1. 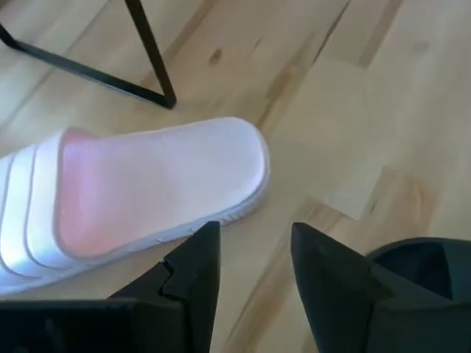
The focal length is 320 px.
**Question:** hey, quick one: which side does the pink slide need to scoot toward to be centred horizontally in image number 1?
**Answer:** right

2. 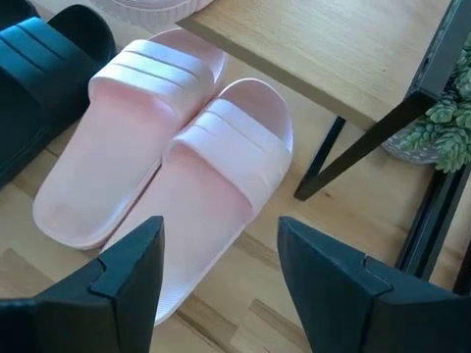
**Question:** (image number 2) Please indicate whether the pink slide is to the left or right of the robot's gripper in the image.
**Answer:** left

